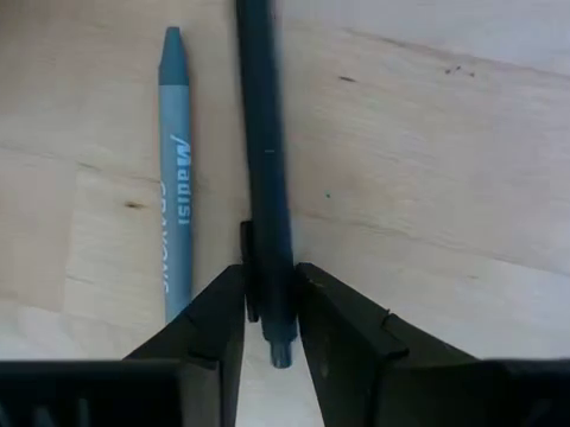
Straight-line distance, gripper fingertips to the grey pen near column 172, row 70?
A: 19 cm
B: 32 cm
C: 11 cm
D: 6 cm
Answer: D
